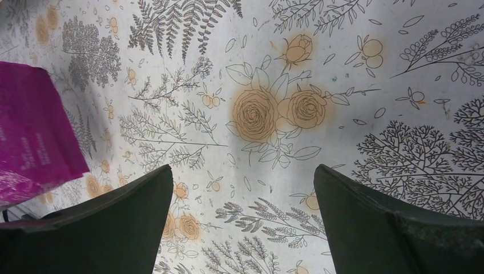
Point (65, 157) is 0.052 meters above the table.
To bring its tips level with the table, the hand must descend 0.044 meters.
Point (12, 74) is 0.073 meters above the table.
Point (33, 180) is 0.084 meters above the table.
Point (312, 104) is 0.000 meters above the table.
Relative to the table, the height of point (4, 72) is 0.078 meters.
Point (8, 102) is 0.083 meters above the table.
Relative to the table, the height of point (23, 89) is 0.068 meters.
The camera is 0.165 meters above the table.
